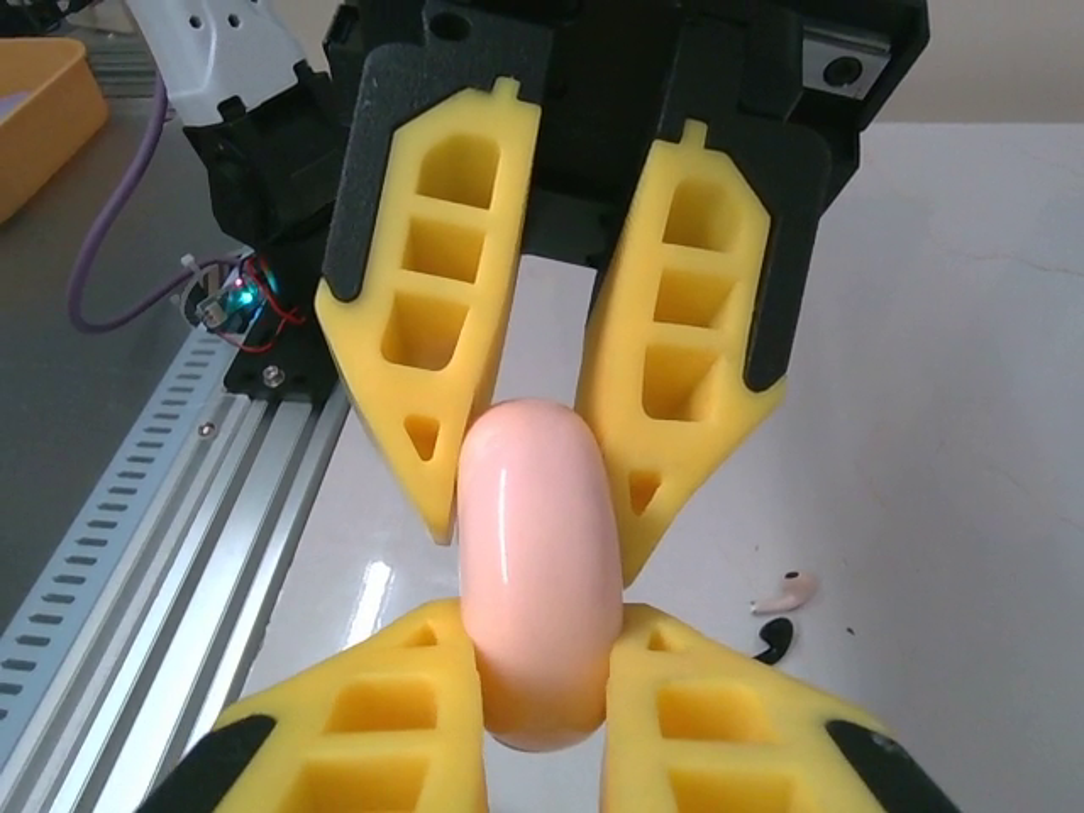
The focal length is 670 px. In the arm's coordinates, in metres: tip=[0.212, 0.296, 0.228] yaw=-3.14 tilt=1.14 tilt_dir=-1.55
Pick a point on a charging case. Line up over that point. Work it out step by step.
Charging case: at (534, 576)
Where the gripper would land: (548, 645)
Gap right in the image ≈ -0.001 m
Gap up in the image ≈ -0.001 m
Image right, in the arm's axes = (cos(yaw), sin(yaw)) = (cos(-3.14), sin(-3.14)) = (-1.000, -0.002)
Image up, in the arm's axes = (-sin(yaw), cos(yaw)) = (0.002, -1.000)
Move = gap right · image right + gap up · image up = -0.001 · (-1.000, -0.002) + (-0.001) · (0.002, -1.000) = (0.001, 0.001) m
Target = tip + move = (0.212, 0.296) + (0.001, 0.001) = (0.213, 0.297) m
Distance to move = √(0.001² + 0.001²) = 0.001 m
Lined up before the move (within 0.02 m)? 0.001 < 0.02, so yes
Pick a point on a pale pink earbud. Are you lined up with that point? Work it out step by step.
Pale pink earbud: at (786, 593)
Where the gripper would land: (548, 645)
Gap right in the image ≈ 0.105 m
Gap up in the image ≈ 0.096 m
Image right, in the arm's axes = (cos(yaw), sin(yaw)) = (cos(-3.14), sin(-3.14)) = (-1.000, -0.002)
Image up, in the arm's axes = (-sin(yaw), cos(yaw)) = (0.002, -1.000)
Move = gap right · image right + gap up · image up = 0.105 · (-1.000, -0.002) + 0.096 · (0.002, -1.000) = (-0.105, -0.096) m
Target = tip + move = (0.212, 0.296) + (-0.105, -0.096) = (0.107, 0.200) m
Distance to move = √((-0.105)² + (-0.096)²) = 0.142 m
Lined up (within 0.02 m)? 0.142 ≥ 0.02, so no
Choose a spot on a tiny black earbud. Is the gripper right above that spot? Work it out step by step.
Tiny black earbud: at (774, 639)
Where the gripper would land: (548, 645)
Gap right in the image ≈ 0.094 m
Gap up in the image ≈ 0.073 m
Image right, in the arm's axes = (cos(yaw), sin(yaw)) = (cos(-3.14), sin(-3.14)) = (-1.000, -0.002)
Image up, in the arm's axes = (-sin(yaw), cos(yaw)) = (0.002, -1.000)
Move = gap right · image right + gap up · image up = 0.094 · (-1.000, -0.002) + 0.073 · (0.002, -1.000) = (-0.094, -0.073) m
Target = tip + move = (0.212, 0.296) + (-0.094, -0.073) = (0.118, 0.223) m
Distance to move = √((-0.094)² + (-0.073)²) = 0.119 m
Lined up (within 0.02 m)? 0.119 ≥ 0.02, so no
